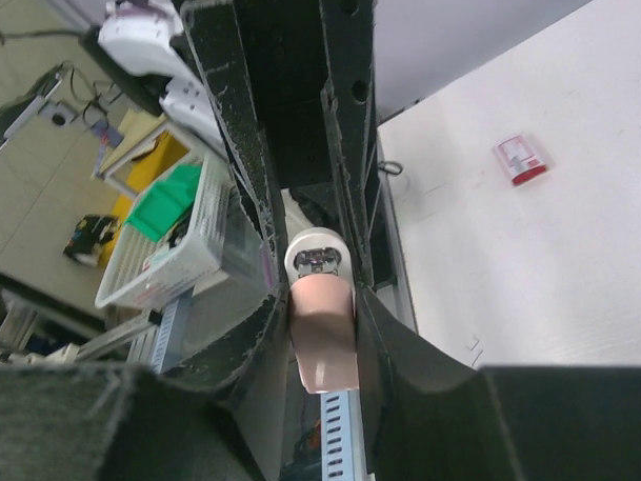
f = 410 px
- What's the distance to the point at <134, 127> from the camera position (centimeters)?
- Roughly 220.5cm.
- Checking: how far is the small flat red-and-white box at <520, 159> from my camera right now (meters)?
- Roughly 0.465m.
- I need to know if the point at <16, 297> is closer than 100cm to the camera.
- Nope.
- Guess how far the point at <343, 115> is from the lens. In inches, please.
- Roughly 6.7in.
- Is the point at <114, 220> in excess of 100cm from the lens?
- Yep.
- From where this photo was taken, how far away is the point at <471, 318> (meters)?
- Roughly 0.409m.
